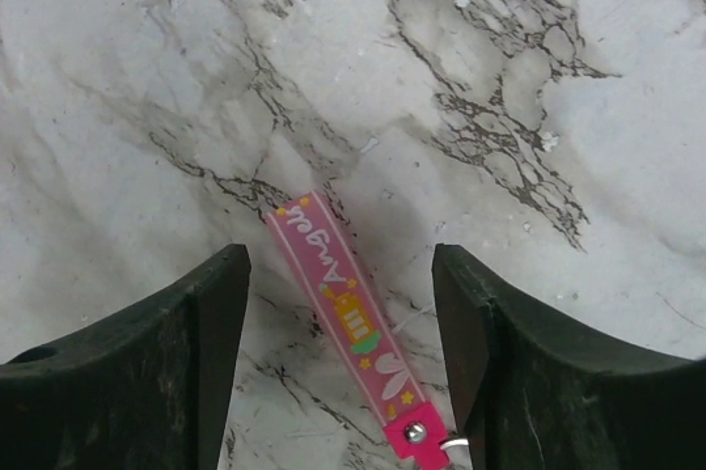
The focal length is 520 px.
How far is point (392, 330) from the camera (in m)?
0.173
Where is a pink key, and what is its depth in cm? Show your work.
Location: (351, 331)
Opposite edges: (290, 200), (442, 469)
Apparent size = √((442 - 290)² + (469 - 200)²) = 309 px
True size ≈ 10.6 cm
Depth = focal length × true size / apparent size = 520 × 10.6 / 309 = 17.8 cm
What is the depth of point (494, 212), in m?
0.171
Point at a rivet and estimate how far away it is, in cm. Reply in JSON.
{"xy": [414, 435], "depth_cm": 17.2}
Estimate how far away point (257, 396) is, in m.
0.172
